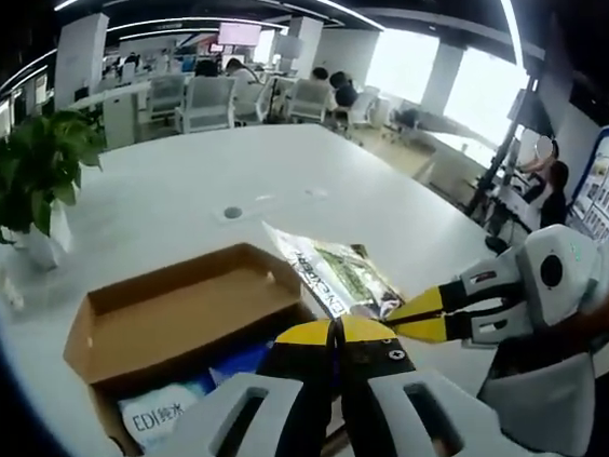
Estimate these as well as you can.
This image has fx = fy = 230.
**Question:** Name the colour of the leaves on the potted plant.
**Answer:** The leaves on the potted plant are green.

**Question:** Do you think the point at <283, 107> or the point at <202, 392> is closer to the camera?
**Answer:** the point at <202, 392>

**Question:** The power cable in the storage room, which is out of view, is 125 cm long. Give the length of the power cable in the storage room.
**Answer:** The power cable in the storage room is 125 cm long.

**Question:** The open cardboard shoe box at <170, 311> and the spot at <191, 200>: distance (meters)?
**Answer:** about 0.316 m

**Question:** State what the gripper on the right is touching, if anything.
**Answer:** The gripper on the right appears to be touching the corner of a shiny, flat packet with white and green on it.

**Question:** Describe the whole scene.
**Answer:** Robot grippers are working over a tabletop in a bright, open-plan office, with an open box, a shiny packet and a potted plant nearby. In the background, people sit at workstations among office chairs, and light comes in through large windows.

